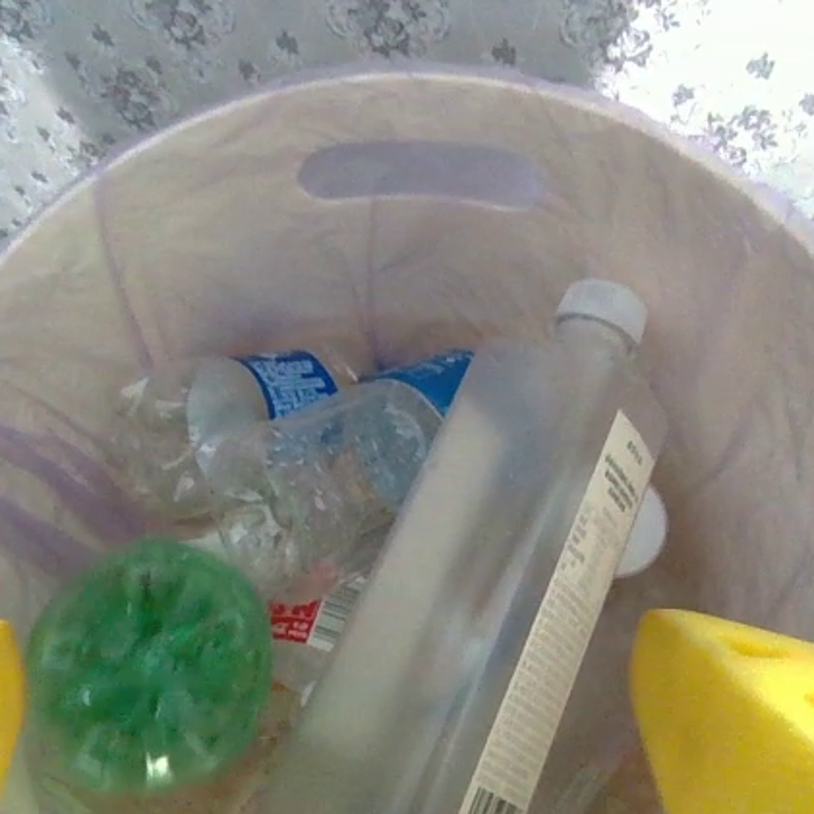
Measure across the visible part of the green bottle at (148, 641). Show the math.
True span ≈ 5.7 cm
Edges: (144, 540), (154, 793)
Span in pixels = √((154 - 144)² + (793 - 540)²) = 253 px
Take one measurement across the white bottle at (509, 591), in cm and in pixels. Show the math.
True span ≈ 6.2 cm
Edges: (393, 534), (589, 630)
Span in pixels = √((589 - 393)² + (630 - 534)²) = 218 px
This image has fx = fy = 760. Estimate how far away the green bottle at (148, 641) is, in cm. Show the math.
Distance from the camera = focal length · true span / span in pixels = 760 · 5.7 / 253 = 17.1 cm
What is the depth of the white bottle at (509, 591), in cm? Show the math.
Distance from the camera = focal length · true span / span in pixels = 760 · 6.2 / 218 = 21.6 cm
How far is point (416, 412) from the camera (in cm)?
27.2
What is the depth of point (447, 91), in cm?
24.2
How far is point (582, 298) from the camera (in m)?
0.267
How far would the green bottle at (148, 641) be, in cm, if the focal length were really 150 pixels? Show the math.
Distance from the camera = focal length · true span / span in pixels = 150 · 5.7 / 253 = 3.4 cm
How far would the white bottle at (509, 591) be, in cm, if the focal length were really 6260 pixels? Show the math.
Distance from the camera = focal length · true span / span in pixels = 6260 · 6.2 / 218 = 178.0 cm
